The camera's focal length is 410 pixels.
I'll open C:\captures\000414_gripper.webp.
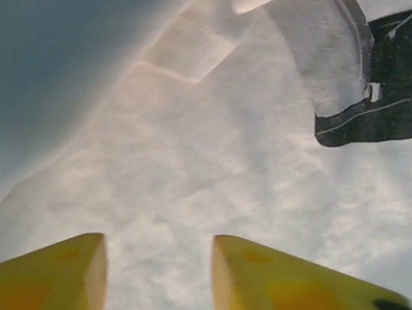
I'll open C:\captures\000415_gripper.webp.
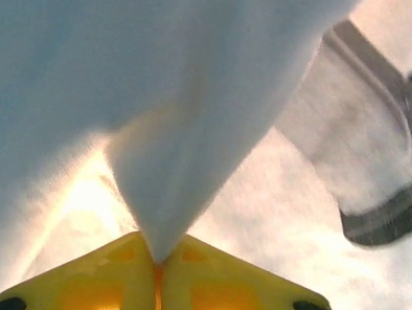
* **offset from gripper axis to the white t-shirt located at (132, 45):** Left by 8 millimeters, up by 35 millimeters
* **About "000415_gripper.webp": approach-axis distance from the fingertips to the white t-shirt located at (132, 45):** 45 millimeters
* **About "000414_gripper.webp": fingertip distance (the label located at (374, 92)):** 146 millimeters
